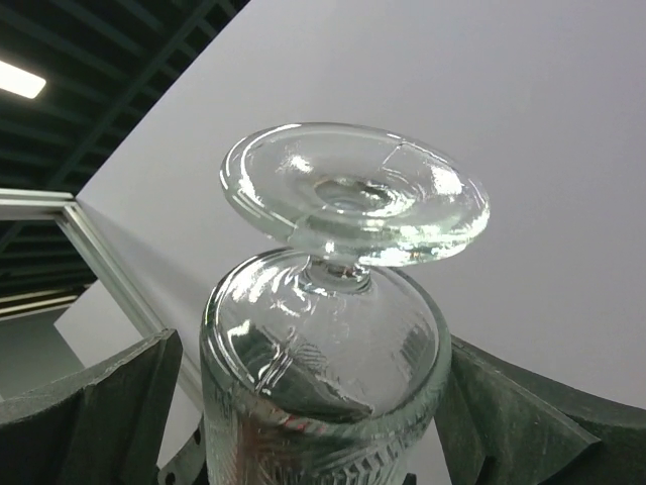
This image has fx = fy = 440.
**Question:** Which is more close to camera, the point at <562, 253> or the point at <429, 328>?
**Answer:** the point at <429, 328>

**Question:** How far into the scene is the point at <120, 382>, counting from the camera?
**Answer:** 9.6 centimetres

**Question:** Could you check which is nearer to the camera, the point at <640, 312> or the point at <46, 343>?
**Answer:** the point at <640, 312>

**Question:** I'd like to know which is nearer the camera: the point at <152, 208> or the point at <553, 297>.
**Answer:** the point at <553, 297>

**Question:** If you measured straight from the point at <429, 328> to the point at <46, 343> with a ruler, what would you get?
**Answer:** 301.0 centimetres

